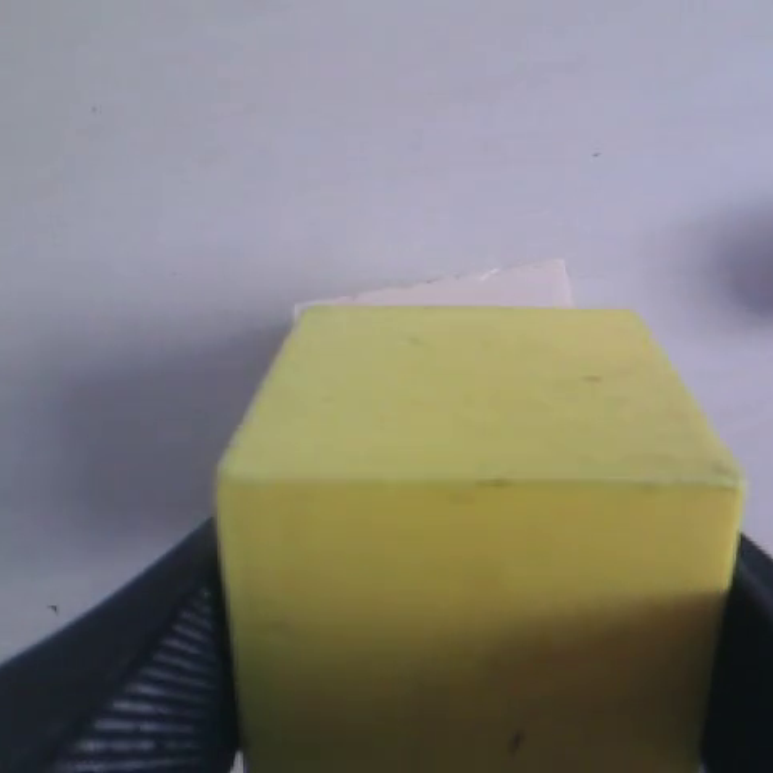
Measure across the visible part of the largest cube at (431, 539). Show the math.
Physical size: about 5.4 cm
Edges: (221, 539), (736, 539)
Apparent size = 736 - 221 = 515 px
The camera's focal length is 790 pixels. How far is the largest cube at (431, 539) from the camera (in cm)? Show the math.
Depth = focal length * physical size / apparent size = 790 * 5.4 / 515 = 8.3 cm
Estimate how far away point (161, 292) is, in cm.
29.6
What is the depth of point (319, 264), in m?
0.301
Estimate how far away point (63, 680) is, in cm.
7.0
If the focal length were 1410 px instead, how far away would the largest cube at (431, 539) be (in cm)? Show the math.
Depth = focal length * physical size / apparent size = 1410 * 5.4 / 515 = 14.8 cm
